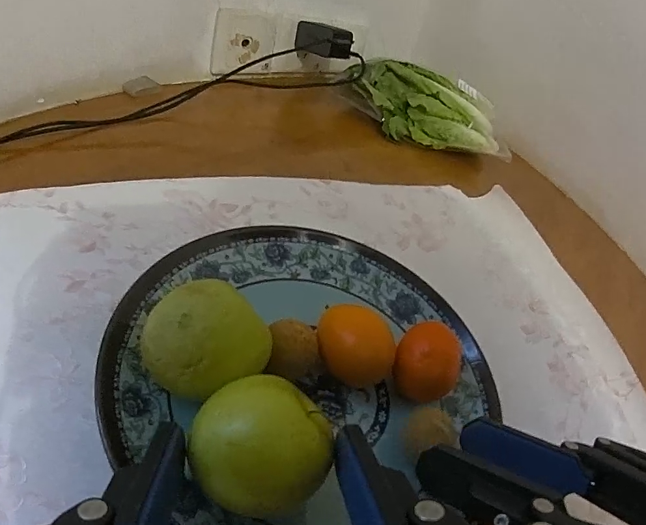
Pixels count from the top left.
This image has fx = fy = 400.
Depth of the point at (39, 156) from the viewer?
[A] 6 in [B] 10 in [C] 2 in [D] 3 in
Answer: B
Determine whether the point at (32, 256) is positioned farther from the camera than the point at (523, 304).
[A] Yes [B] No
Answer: B
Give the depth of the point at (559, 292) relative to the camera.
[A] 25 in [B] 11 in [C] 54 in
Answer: B
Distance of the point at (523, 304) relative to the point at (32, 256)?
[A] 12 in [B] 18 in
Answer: A
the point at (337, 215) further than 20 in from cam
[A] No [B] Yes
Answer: A
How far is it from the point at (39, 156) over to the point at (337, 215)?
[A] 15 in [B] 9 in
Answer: B
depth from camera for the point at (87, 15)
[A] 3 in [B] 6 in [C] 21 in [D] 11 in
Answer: D
